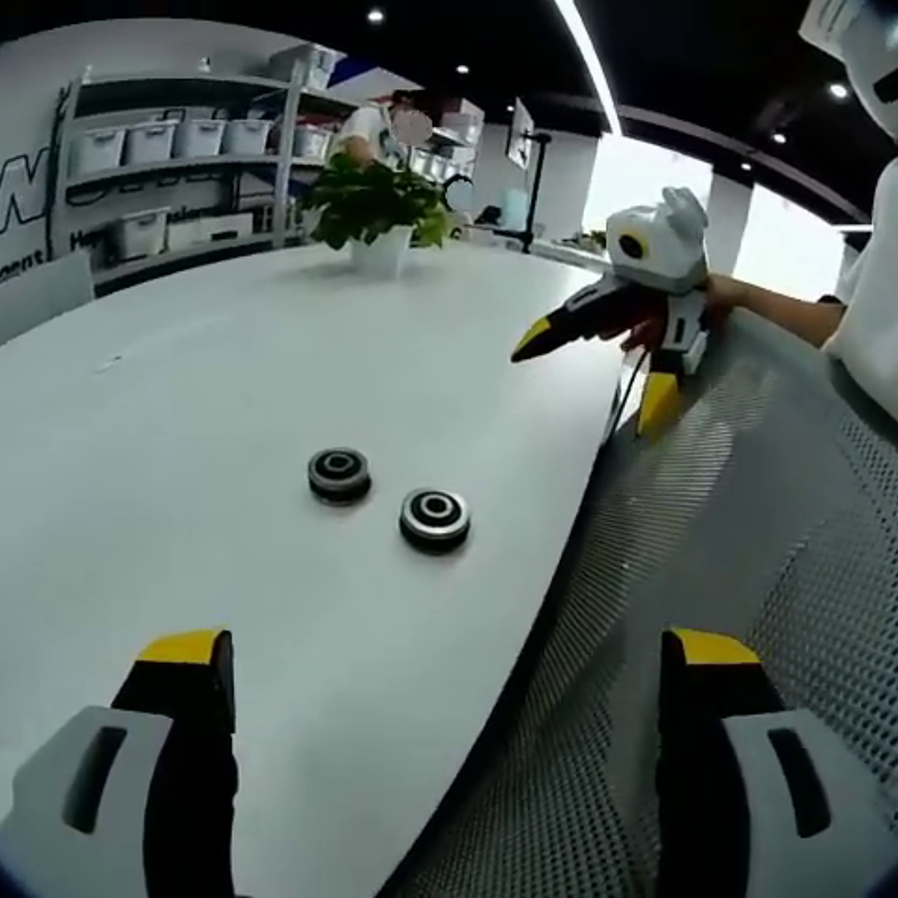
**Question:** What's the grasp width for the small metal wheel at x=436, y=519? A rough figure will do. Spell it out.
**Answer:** Four centimetres.

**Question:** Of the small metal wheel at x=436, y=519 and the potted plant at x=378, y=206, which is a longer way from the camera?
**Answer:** The potted plant.

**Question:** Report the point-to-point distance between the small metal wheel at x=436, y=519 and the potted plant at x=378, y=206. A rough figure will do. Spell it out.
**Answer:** Eighty centimetres.

